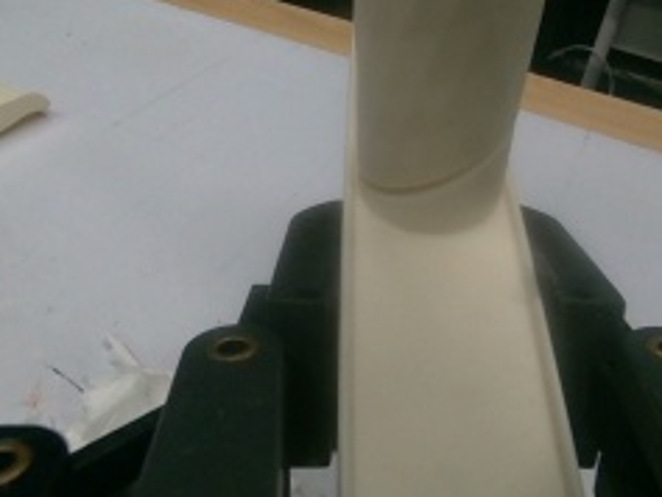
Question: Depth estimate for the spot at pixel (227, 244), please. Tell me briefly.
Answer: About 28.2 centimetres from the camera.

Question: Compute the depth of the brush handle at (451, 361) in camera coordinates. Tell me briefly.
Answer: I'd estimate 7.7 centimetres.

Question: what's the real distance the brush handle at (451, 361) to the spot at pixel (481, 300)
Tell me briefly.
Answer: Best guess: 1.1 centimetres.

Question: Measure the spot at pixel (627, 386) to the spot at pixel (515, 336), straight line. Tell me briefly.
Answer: It comes to 1.6 centimetres.

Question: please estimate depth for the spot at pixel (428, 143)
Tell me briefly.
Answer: The depth is 8.7 centimetres.

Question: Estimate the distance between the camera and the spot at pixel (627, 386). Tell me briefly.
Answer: 6.6 centimetres.

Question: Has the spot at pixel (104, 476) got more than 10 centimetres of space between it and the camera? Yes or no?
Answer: no

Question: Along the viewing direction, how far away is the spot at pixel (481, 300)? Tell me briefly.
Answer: It's roughly 8.2 centimetres from the lens.

